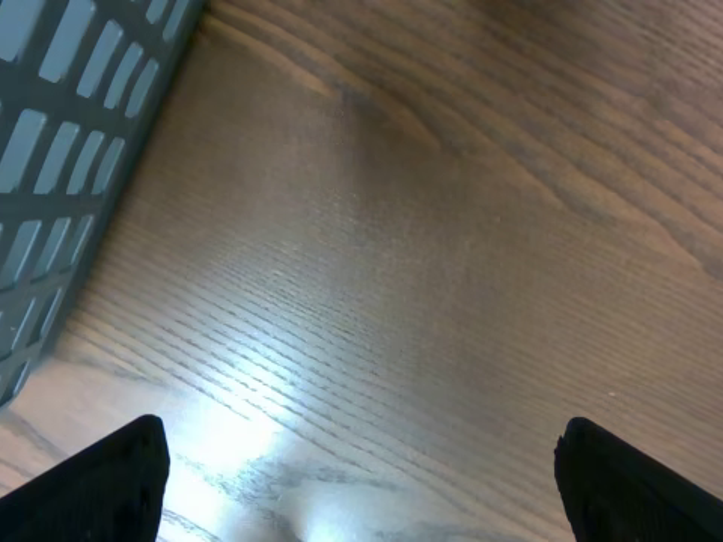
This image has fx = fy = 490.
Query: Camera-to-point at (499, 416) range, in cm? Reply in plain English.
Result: 27.6 cm or so.
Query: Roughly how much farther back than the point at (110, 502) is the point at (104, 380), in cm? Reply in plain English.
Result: The point at (104, 380) is 19.4 cm farther back.
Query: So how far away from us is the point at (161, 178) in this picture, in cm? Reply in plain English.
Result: It's about 26.1 cm away.
